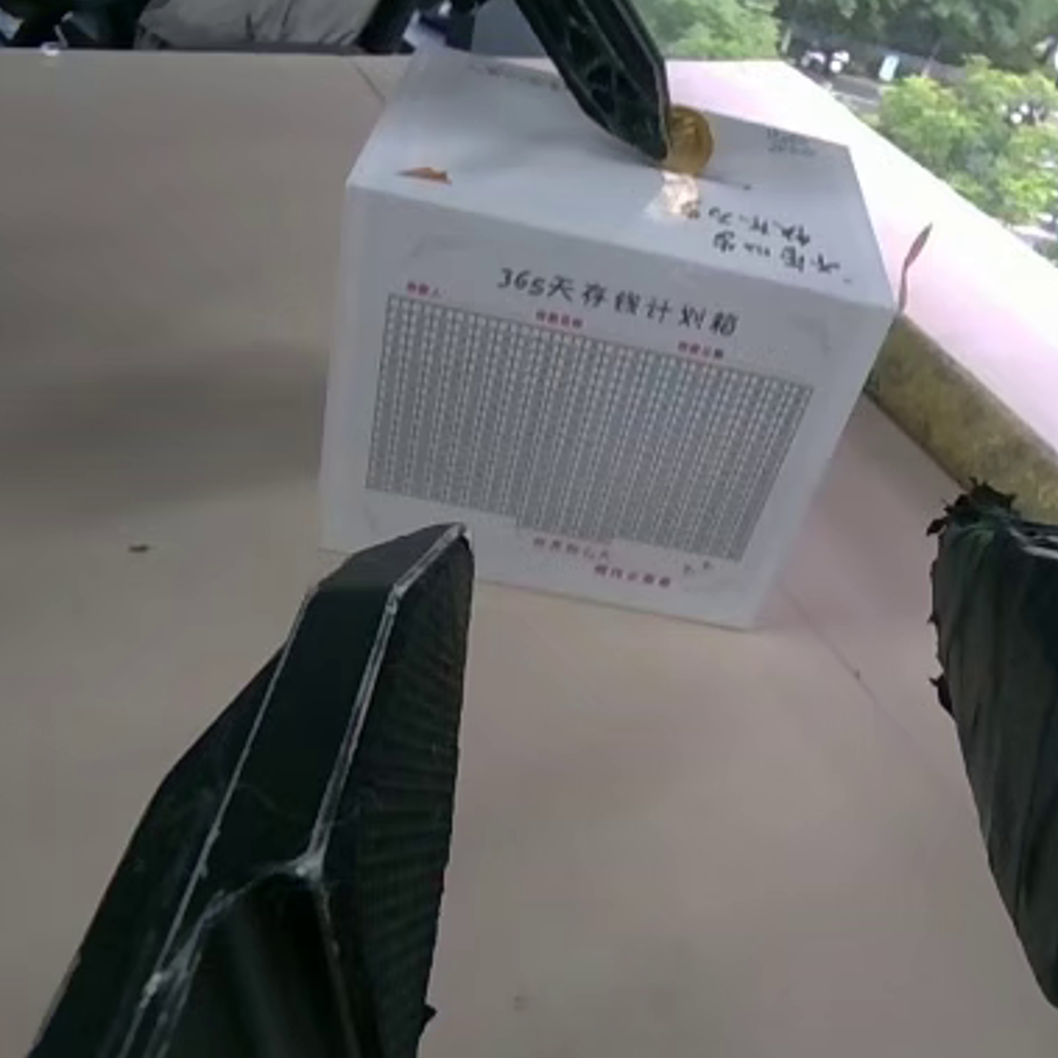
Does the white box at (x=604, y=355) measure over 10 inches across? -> No
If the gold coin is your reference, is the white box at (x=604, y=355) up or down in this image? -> Down
